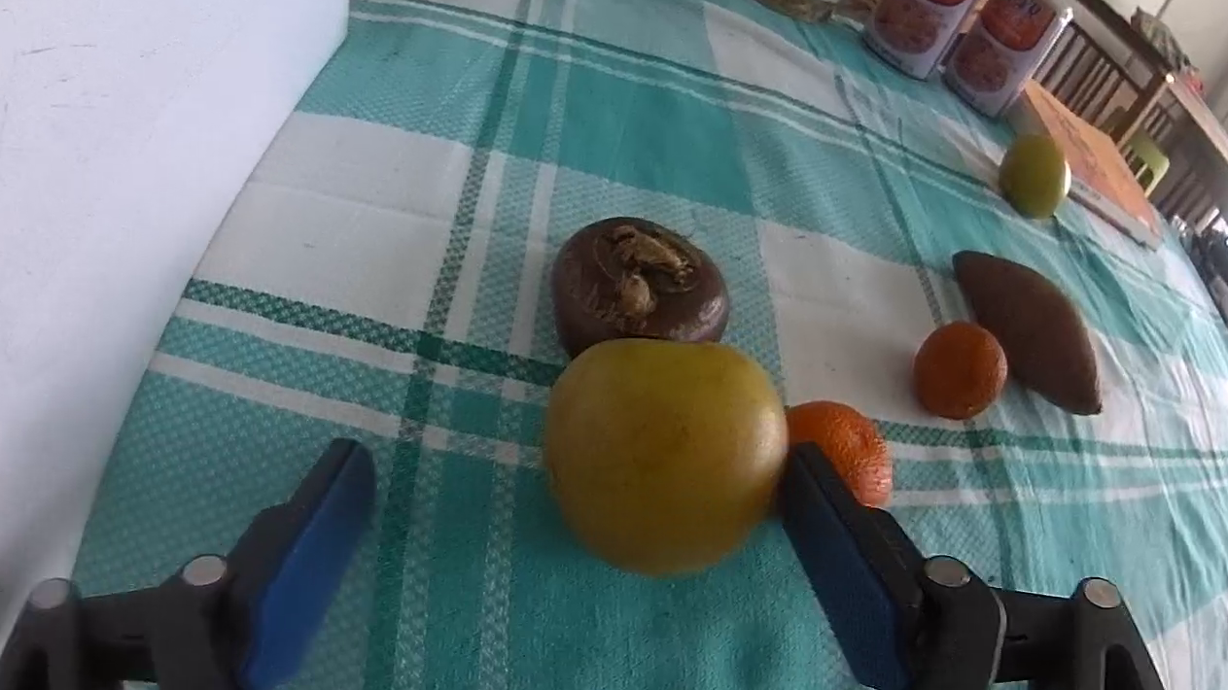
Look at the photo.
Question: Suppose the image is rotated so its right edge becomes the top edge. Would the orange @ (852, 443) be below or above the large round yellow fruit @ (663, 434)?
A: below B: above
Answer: B

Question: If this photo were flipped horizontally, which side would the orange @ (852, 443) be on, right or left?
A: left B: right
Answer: A

